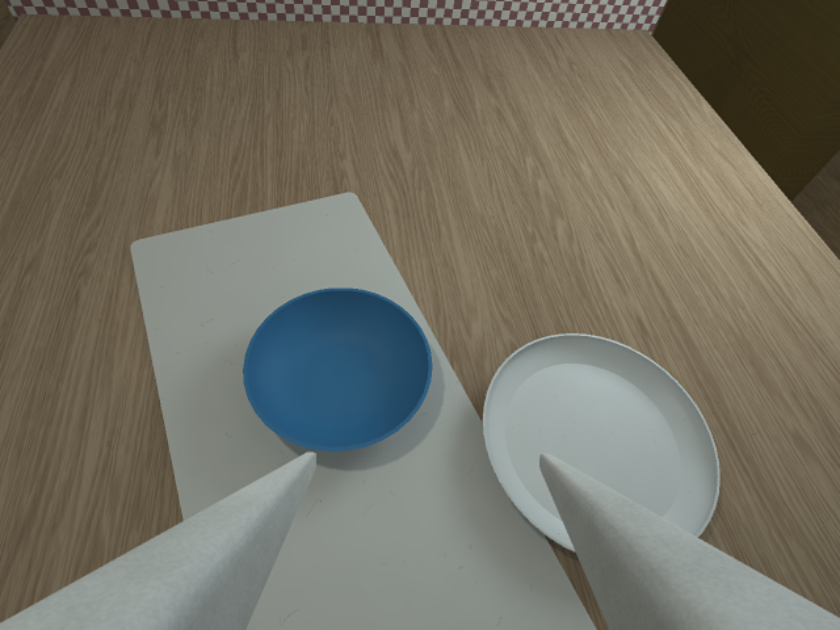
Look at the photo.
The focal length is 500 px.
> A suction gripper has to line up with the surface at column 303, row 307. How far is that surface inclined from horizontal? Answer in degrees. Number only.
58
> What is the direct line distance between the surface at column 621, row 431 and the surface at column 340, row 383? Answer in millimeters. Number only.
236
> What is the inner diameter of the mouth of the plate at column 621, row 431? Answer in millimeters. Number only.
183
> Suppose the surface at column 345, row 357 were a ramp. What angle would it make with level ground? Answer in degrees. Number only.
0
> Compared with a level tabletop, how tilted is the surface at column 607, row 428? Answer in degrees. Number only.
0
